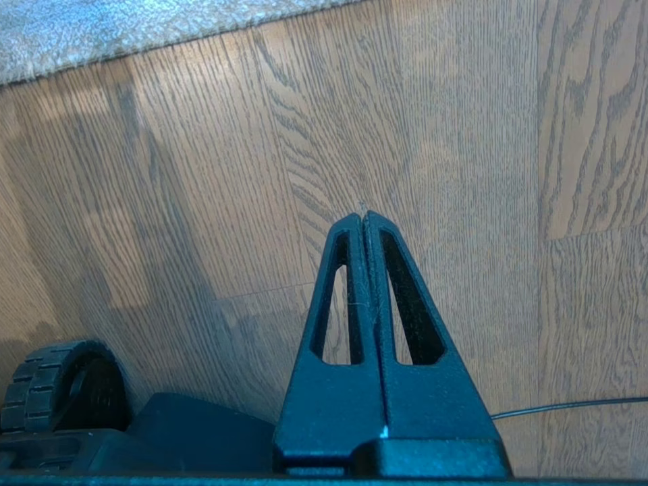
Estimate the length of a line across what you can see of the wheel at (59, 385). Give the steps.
True span ≈ 12.8 cm
Edges: (7, 387), (123, 384)
Apparent span = √((123 - 7)² + (387 - 384)²) = 116 px
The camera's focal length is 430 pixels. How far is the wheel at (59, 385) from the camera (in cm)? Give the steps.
Depth = focal length · true span / apparent span = 430 · 12.8 / 116 = 47.4 cm
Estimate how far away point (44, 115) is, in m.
0.422
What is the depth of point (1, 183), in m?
0.450
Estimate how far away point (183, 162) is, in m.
0.440
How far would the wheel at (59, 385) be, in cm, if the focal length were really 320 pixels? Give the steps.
Depth = focal length · true span / apparent span = 320 · 12.8 / 116 = 35.3 cm
